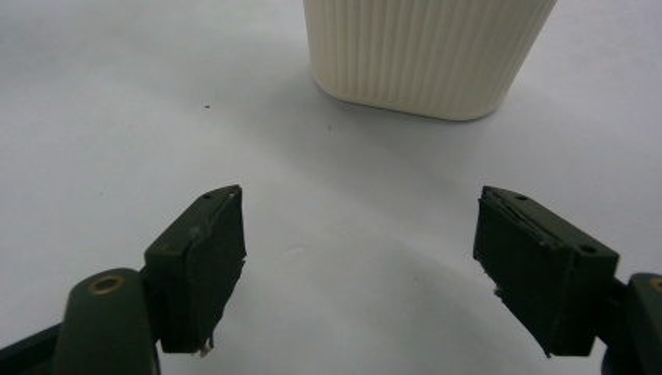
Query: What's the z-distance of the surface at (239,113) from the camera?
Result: roughly 17.1 cm
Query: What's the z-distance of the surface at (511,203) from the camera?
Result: roughly 8.4 cm
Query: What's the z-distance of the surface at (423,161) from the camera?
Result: roughly 15.1 cm
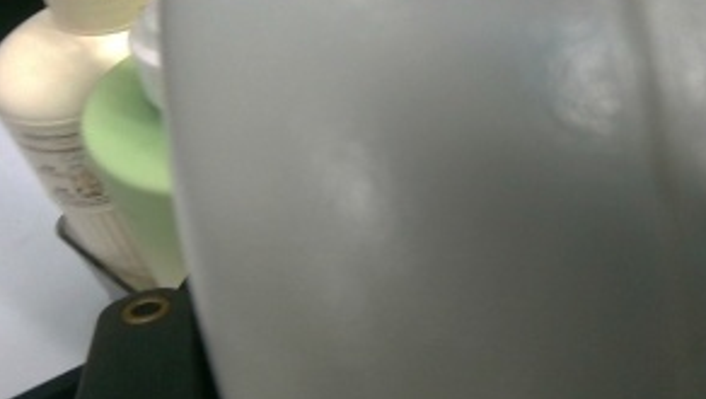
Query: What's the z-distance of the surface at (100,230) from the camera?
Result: roughly 24.1 cm
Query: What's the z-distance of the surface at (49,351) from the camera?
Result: roughly 31.6 cm
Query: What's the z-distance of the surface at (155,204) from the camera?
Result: roughly 16.2 cm
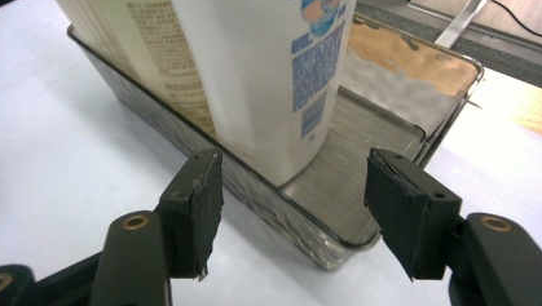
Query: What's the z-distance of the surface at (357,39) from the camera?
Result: roughly 22.7 cm
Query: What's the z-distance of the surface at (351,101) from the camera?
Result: roughly 26.3 cm
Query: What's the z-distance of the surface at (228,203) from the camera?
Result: roughly 21.6 cm
